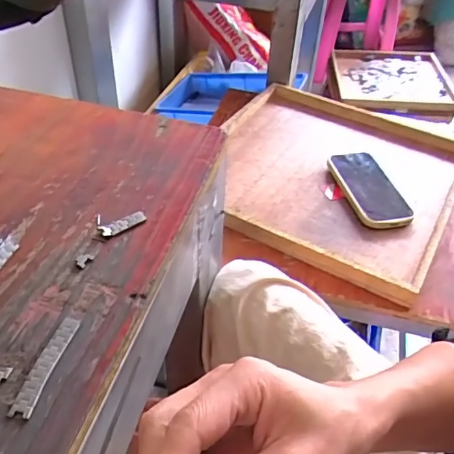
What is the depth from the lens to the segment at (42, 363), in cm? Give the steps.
Edge pixels: (71, 317), (19, 413)
Actual size across the view ≈ 6.6 cm
Size in pixels = √((71 - 19)² + (413 - 317)²) = 109 px
Focal length ≈ 480 px
Distance = focal length · actual size / size in pixels = 480 · 6.6 / 109 = 29.1 cm
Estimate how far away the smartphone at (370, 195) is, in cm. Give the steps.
Edge pixels: (340, 154), (394, 228)
Actual size across the view ≈ 14.2 cm
Size in pixels = √((394 - 340)² + (228 - 154)²) = 92 px
Distance = focal length · actual size / size in pixels = 480 · 14.2 / 92 = 74.1 cm
